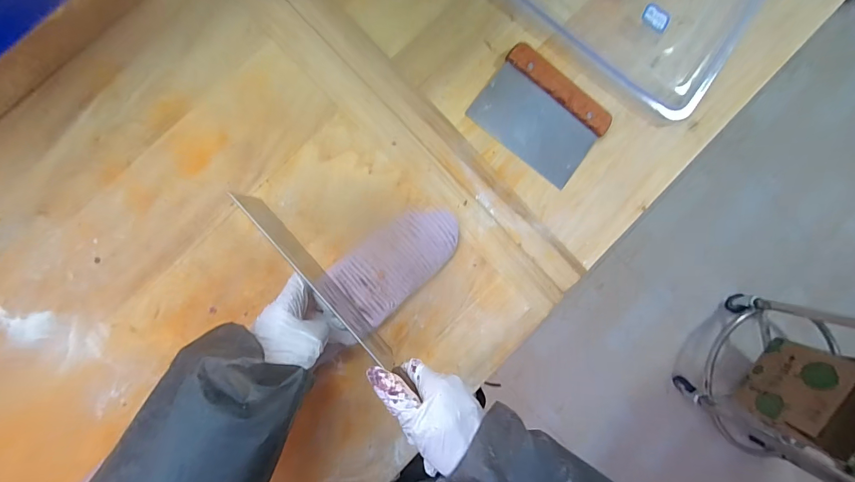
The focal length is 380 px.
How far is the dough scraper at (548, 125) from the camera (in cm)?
45.9
